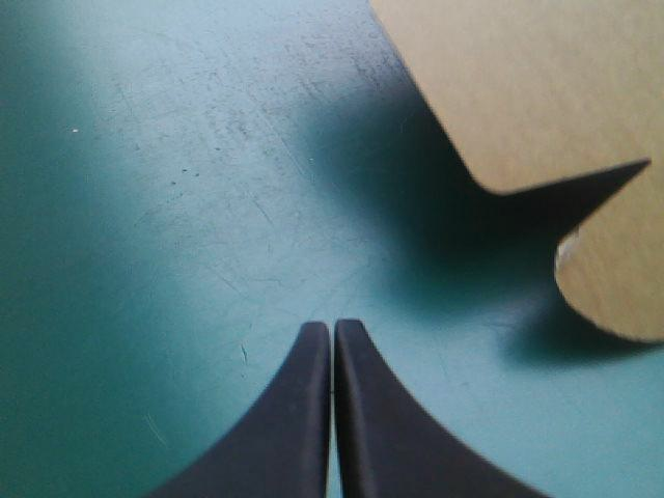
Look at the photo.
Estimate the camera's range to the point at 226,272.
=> 0.311 m
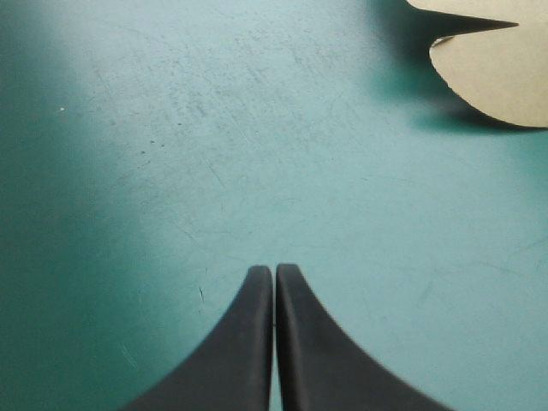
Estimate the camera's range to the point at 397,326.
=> 0.263 m
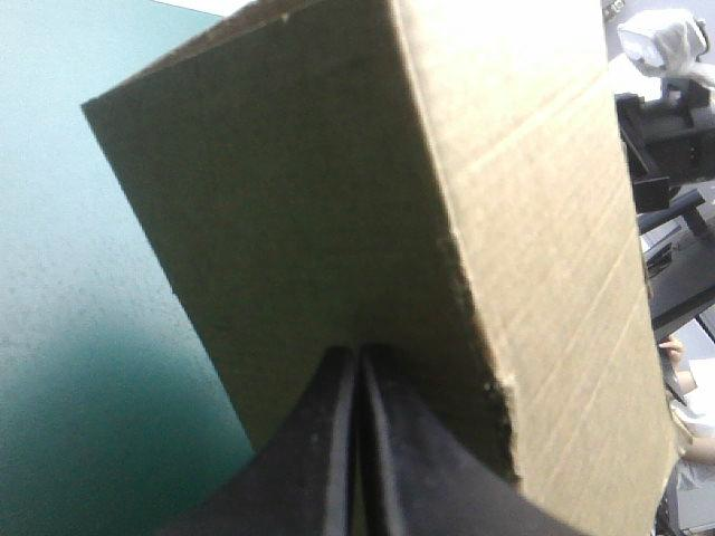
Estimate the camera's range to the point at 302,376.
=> 0.142 m
